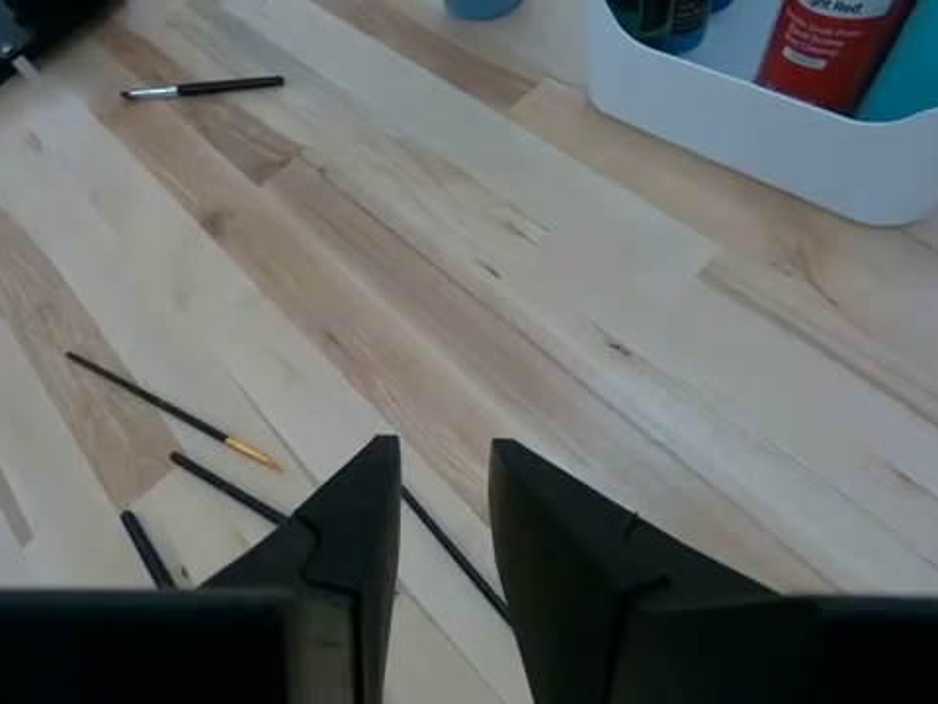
In the wrist camera image, what side-to-side and up-down translation aligns the tool tip with the red bottle at (835, 36) in inches? Tell me briefly. 6.9 in right and 3.5 in up in the tool frame.
Give the straight-line distance between the thin dark paintbrush at (118, 380) and the tool tip. (Unit: inches) Answer in a sentence. The fingertips are 12.0 in from the thin dark paintbrush at (118, 380).
Work out how far the red bottle at (835, 36) is from the camera's viewpoint. (Unit: inches) Tell me briefly. Looks like 10.4 in.
